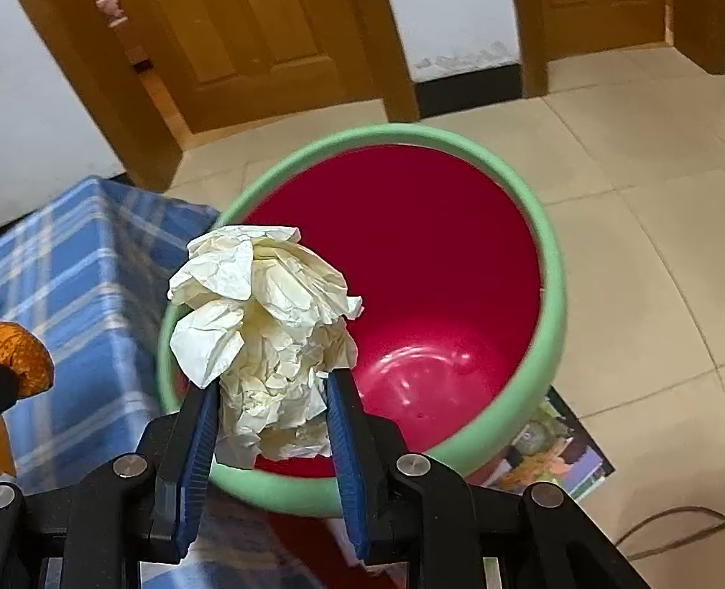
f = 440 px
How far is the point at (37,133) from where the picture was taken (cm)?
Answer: The point at (37,133) sits about 115.6 cm away.
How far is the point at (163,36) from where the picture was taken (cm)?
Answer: The point at (163,36) sits about 129.3 cm away.
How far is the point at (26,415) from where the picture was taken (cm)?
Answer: The point at (26,415) sits about 20.5 cm away.
